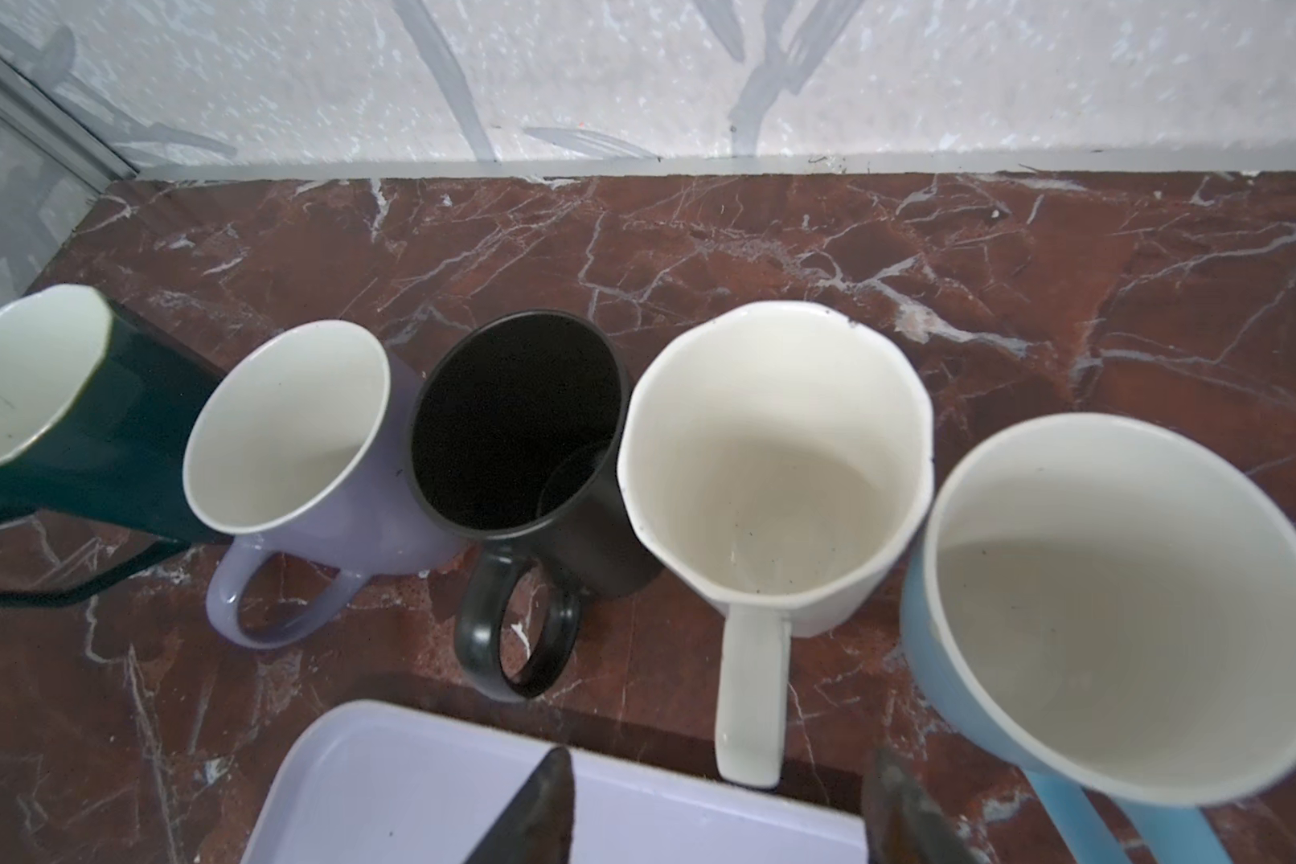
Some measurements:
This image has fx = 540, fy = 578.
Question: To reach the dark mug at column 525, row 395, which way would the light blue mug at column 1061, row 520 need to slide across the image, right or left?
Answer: left

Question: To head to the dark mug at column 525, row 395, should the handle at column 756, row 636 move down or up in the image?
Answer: up

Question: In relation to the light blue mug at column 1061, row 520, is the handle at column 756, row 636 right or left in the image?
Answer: left

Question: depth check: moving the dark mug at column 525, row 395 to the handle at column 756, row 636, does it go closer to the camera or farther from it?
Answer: closer

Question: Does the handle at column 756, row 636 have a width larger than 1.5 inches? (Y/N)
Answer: N

